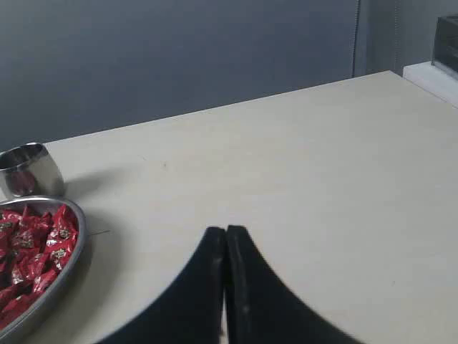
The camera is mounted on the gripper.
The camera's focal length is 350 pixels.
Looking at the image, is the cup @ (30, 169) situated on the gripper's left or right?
Left.
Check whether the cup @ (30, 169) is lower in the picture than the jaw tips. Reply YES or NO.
NO.
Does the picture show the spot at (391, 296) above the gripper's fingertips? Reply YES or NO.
NO.
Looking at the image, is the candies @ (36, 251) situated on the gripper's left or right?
Left.
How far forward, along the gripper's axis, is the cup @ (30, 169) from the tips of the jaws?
32.6 cm.
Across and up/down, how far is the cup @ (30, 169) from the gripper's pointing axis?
25.1 cm left, 10.4 cm down.
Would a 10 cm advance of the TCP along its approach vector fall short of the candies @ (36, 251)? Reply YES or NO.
YES.
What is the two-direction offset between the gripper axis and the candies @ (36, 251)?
21.6 cm left, 17.1 cm down.
